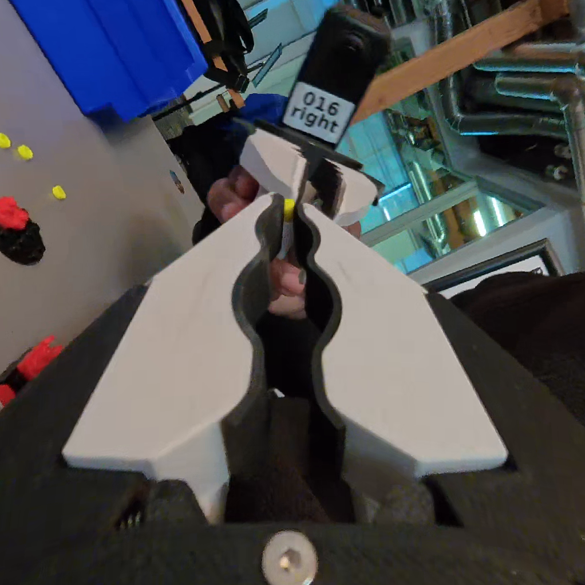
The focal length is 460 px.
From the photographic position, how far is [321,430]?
297mm

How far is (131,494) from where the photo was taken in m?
0.063

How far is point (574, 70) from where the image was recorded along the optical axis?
231.9cm

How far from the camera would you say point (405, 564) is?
0.174ft

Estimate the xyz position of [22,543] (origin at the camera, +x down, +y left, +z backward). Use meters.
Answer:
(0.029, 0.032, -0.059)

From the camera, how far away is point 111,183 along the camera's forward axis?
353 mm

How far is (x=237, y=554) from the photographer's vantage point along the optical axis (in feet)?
0.177

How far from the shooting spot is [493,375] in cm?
7.8

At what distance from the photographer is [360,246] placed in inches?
4.30

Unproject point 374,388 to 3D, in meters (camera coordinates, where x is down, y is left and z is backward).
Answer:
(0.015, -0.013, -0.077)

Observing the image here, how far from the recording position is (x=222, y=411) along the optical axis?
0.073 m
